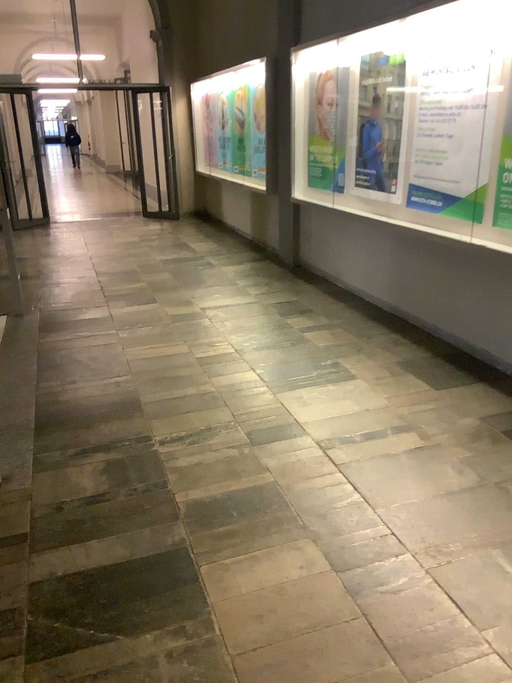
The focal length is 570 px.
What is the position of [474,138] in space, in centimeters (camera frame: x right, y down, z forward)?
(135, -120, 349)

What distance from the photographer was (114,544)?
217 centimetres

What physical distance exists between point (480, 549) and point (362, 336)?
231cm

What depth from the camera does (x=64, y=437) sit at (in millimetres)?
2949

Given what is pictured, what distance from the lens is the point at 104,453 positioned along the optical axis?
2.79 meters

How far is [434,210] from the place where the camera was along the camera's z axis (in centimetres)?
397

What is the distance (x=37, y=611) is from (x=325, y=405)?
1.82 metres

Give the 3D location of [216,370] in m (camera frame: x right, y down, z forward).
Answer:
(-0.26, 0.24, 3.71)

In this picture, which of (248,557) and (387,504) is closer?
(248,557)

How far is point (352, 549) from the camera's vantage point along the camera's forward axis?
83.5 inches

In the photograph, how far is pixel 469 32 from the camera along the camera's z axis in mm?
3465

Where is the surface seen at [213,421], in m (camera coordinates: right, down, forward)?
(-0.23, 0.47, 3.08)

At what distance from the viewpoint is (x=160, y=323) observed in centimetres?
463

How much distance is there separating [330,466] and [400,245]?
2421mm

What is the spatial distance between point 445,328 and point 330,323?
2.96ft

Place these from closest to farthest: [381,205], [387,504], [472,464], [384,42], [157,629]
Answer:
[157,629] < [387,504] < [472,464] < [384,42] < [381,205]

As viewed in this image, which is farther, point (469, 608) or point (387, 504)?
point (387, 504)

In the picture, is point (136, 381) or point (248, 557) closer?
point (248, 557)

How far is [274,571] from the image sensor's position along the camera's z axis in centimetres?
203

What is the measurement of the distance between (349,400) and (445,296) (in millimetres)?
1307

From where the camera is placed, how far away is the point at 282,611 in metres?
1.86

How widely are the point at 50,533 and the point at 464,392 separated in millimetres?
2374

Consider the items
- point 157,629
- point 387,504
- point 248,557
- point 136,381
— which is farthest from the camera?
point 136,381
